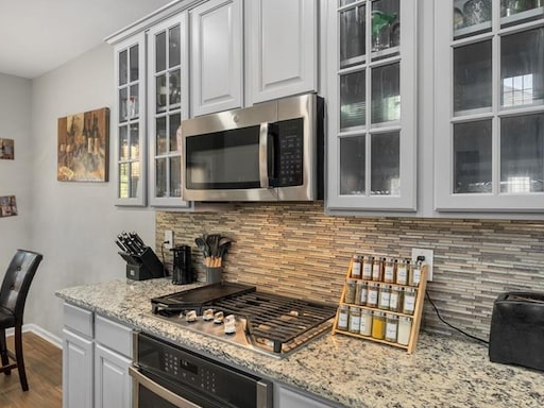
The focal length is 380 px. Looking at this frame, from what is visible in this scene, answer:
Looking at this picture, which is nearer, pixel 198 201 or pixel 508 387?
pixel 508 387

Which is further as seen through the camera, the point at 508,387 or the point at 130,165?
the point at 130,165

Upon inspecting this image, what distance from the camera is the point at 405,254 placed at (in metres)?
1.53

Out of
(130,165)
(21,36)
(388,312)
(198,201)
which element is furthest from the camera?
(21,36)

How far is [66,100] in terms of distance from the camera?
11.9 ft

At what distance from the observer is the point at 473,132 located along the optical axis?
3.80ft

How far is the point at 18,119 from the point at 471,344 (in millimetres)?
4562

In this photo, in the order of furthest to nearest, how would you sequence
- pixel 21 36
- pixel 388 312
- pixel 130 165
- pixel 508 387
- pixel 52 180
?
pixel 52 180 → pixel 21 36 → pixel 130 165 → pixel 388 312 → pixel 508 387

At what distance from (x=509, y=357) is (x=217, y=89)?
62.2 inches

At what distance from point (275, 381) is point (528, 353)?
2.55ft

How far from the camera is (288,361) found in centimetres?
122

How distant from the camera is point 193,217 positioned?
2435 mm

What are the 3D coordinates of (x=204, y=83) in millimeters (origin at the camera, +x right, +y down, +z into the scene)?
(-335, -597, 1882)

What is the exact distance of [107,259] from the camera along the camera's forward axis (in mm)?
3140

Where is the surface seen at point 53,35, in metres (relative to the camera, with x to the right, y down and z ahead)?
(-1.75, -1.35, 3.04)

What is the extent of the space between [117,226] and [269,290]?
5.37 ft

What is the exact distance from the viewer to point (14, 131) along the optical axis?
3.99 metres

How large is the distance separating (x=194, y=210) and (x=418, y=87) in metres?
1.23

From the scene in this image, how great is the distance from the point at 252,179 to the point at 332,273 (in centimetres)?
58

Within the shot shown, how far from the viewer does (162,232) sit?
8.67 feet

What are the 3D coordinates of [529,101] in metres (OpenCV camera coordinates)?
(0.72, -0.29, 1.07)

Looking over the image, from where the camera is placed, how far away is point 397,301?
1.36 meters
